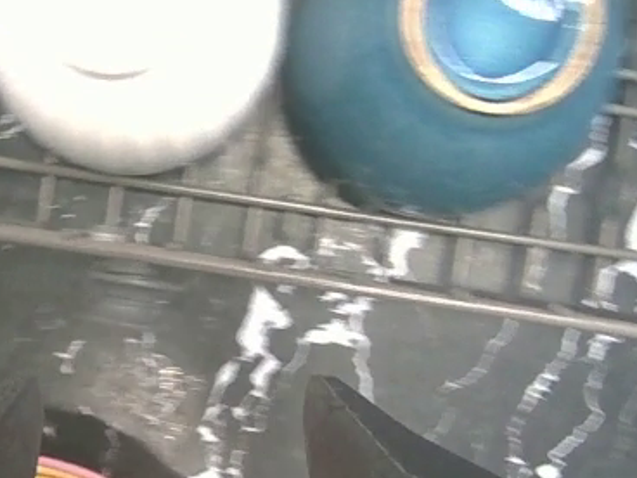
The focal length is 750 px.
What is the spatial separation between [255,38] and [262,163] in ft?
0.227

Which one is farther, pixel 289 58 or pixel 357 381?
pixel 357 381

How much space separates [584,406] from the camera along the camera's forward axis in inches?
13.53

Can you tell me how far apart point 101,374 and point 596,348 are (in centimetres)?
21.3

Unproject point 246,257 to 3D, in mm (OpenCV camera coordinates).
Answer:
(-31, 8, 322)

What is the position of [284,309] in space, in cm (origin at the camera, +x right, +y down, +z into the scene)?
(-1.5, 3.0, 32.5)

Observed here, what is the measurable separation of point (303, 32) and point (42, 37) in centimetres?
9.5

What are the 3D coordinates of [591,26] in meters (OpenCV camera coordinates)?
(0.083, -0.065, 0.257)

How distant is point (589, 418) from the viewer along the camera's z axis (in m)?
0.344

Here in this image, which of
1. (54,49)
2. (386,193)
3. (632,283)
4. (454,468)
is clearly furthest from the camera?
(632,283)

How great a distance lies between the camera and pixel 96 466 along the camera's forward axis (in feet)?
1.031

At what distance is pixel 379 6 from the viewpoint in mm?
252

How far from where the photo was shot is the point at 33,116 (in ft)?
0.826

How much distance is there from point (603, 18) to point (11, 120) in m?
0.224

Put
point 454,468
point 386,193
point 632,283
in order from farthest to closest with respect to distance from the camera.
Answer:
point 632,283
point 386,193
point 454,468

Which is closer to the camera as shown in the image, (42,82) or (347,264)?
(42,82)

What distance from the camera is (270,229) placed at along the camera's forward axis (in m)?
0.323

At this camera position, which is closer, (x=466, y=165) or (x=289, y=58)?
(x=466, y=165)

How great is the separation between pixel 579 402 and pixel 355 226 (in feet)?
0.405

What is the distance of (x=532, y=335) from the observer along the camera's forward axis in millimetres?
340

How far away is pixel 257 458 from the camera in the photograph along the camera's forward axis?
0.324 meters

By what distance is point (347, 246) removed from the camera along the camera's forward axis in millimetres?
328

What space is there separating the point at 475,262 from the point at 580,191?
0.052m
